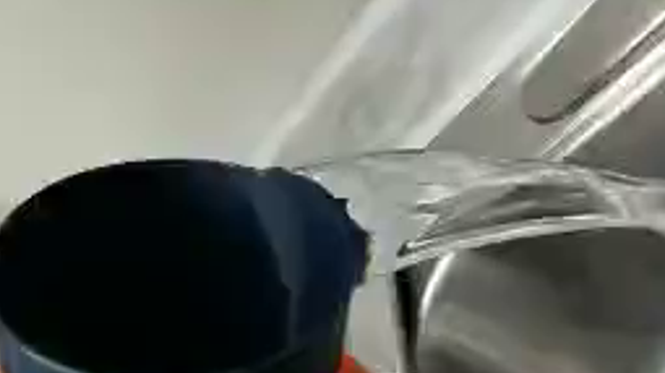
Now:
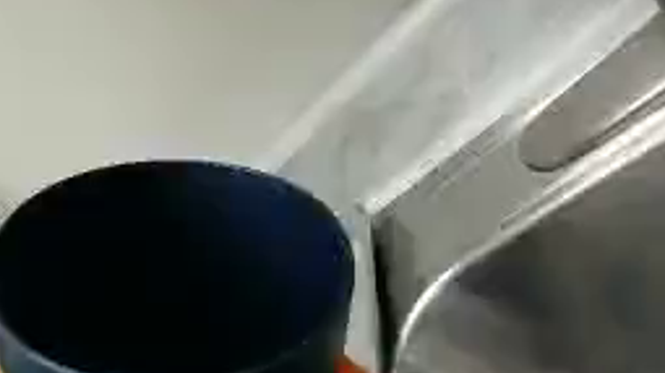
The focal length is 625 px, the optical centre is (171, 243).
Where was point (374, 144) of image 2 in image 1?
[374, 117]
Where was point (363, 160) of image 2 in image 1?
[366, 131]
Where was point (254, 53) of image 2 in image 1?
[241, 40]
